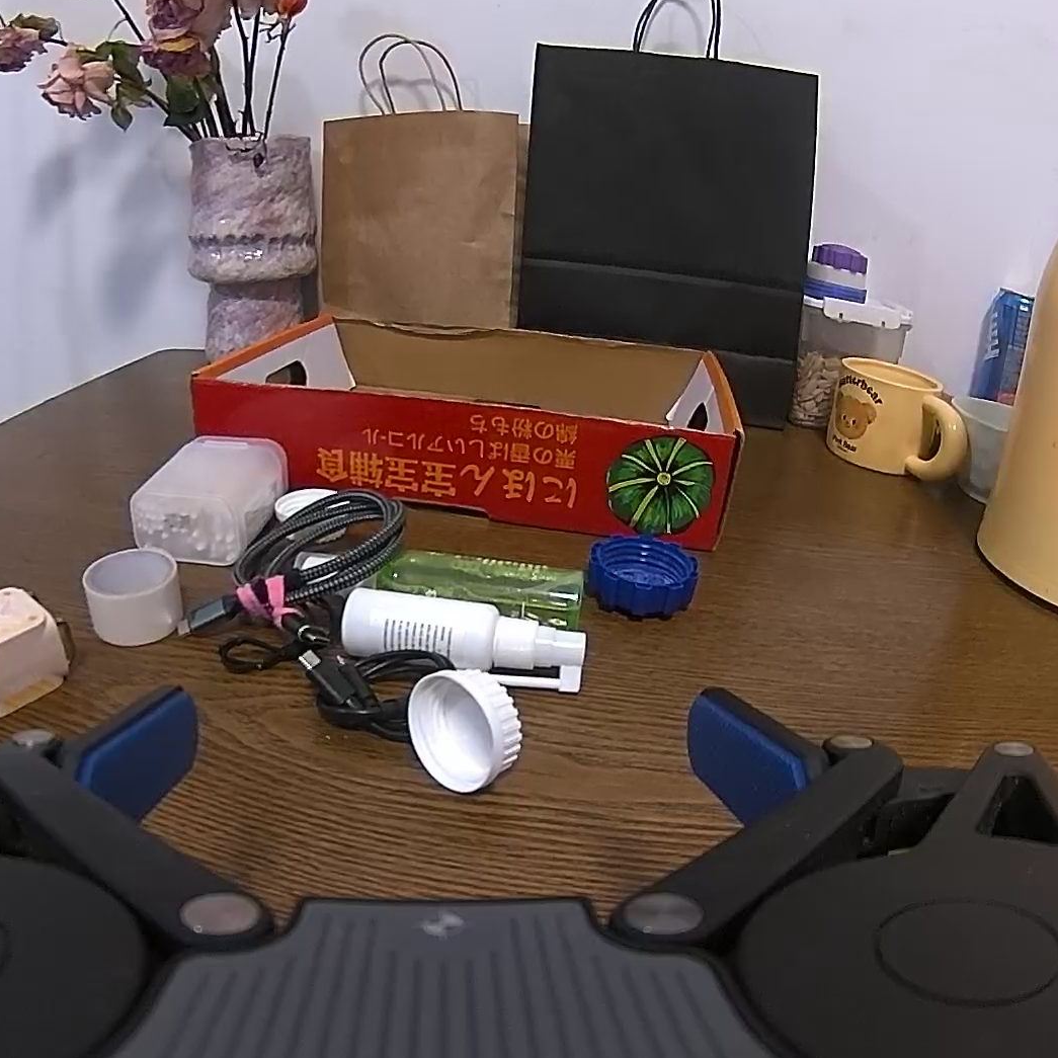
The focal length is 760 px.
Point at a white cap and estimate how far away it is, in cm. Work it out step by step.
Location: (465, 729)
Opposite edges: (437, 672), (492, 783)
Apparent span = sqrt((492 - 437)**2 + (783 - 672)**2) = 124 px
Actual span ~ 4.2 cm
Distance = focal length * actual span / apparent span = 760 * 4.2 / 124 = 25.7 cm
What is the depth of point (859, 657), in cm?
32.2
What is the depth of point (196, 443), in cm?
43.3
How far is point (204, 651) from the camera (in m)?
0.316
